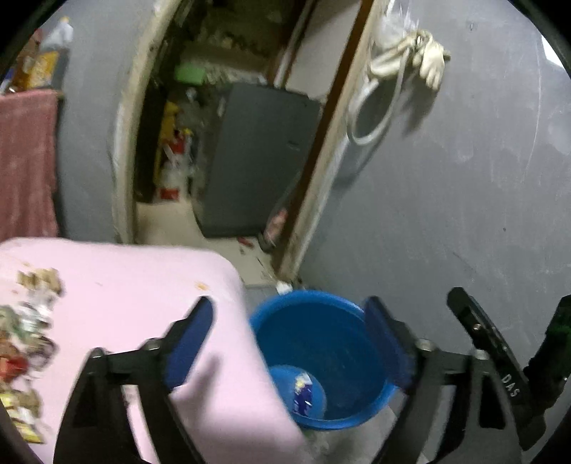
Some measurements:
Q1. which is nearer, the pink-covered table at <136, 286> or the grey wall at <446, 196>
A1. The pink-covered table

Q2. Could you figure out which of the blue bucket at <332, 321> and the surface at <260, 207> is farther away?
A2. The surface at <260, 207>

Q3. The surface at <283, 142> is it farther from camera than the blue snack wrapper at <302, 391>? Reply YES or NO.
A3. YES

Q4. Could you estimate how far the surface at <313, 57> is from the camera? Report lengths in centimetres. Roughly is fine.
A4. About 110 centimetres

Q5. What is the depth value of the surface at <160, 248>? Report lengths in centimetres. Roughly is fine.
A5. About 28 centimetres

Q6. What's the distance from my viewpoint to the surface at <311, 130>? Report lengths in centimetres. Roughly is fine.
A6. About 107 centimetres

